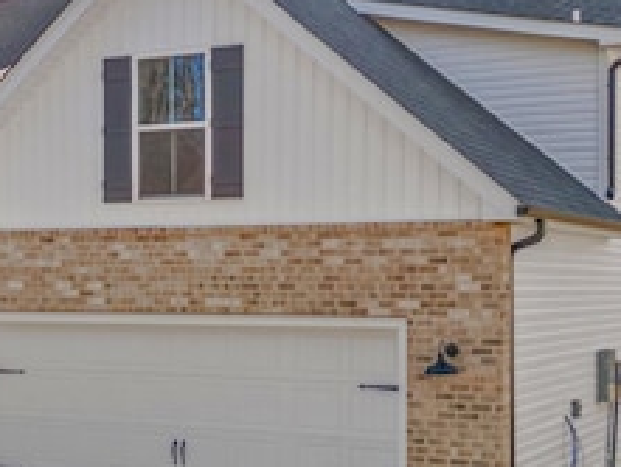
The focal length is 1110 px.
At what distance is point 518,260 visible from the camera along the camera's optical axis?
31.2 ft

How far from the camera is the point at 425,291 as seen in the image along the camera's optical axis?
9.31m

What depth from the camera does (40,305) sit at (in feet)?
35.3

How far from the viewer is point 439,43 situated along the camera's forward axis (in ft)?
42.9

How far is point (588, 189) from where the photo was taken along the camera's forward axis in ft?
39.6

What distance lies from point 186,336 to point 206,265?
0.72 metres

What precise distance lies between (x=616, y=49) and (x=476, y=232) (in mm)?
3895

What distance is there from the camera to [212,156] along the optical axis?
33.1 ft

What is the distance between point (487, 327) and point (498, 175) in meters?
1.29

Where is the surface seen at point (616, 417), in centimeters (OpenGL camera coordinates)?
(342, -208, -1284)

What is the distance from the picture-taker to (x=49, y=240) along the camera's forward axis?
10.7 m

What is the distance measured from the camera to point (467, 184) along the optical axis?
9117 mm

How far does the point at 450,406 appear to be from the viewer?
9149 mm

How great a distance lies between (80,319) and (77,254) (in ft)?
2.07

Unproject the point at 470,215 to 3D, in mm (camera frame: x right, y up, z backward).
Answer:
(1273, 141, -9149)

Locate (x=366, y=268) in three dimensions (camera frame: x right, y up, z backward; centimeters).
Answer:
(46, -30, -951)
